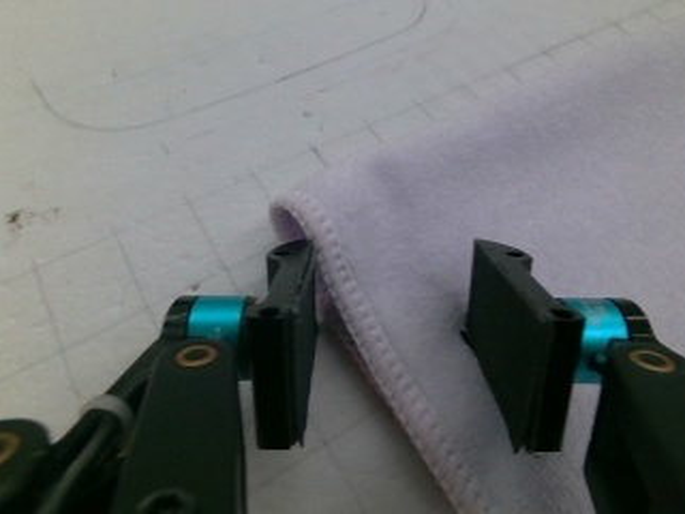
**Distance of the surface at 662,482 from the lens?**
~2.0 in.

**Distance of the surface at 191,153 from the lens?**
~5.3 in.

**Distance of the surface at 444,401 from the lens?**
~3.4 in.

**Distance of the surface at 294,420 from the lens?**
~2.9 in.

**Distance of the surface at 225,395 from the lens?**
~2.4 in.

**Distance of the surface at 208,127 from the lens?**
~5.6 in.

